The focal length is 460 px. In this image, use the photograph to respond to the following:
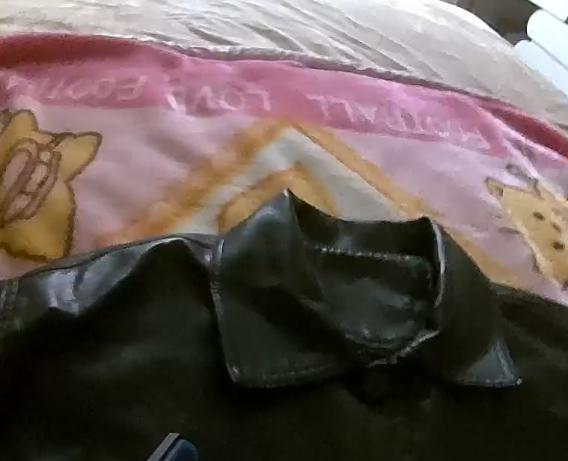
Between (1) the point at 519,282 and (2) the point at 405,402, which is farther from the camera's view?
(1) the point at 519,282

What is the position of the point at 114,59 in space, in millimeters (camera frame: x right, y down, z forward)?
(-213, -213, 514)

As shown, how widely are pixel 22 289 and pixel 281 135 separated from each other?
0.949 feet

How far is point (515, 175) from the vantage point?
500mm

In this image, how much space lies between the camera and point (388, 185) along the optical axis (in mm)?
421

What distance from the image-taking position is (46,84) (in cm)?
45.4

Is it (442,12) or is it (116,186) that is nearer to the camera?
(116,186)

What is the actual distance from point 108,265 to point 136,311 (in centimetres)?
3.2

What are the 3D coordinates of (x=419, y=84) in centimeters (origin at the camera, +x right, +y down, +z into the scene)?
(18.8, -22.1, 63.8)

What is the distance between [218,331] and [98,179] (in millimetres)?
183

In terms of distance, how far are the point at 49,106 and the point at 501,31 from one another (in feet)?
8.80

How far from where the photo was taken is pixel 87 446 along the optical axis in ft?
0.63

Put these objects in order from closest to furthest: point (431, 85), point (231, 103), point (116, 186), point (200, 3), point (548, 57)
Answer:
point (116, 186) → point (231, 103) → point (431, 85) → point (200, 3) → point (548, 57)

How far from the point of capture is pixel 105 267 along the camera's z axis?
0.824ft

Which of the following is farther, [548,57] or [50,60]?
[548,57]

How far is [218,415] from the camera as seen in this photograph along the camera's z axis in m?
0.22

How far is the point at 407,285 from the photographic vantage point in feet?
1.03

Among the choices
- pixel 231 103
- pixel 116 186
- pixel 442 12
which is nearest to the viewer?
pixel 116 186

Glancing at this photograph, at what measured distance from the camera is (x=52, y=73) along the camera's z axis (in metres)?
0.48

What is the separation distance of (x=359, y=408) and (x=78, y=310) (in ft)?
0.52

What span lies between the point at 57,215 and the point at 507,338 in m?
0.33

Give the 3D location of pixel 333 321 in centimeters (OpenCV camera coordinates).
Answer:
(2.8, 5.1, 25.8)

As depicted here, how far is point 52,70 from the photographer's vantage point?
48.1 centimetres
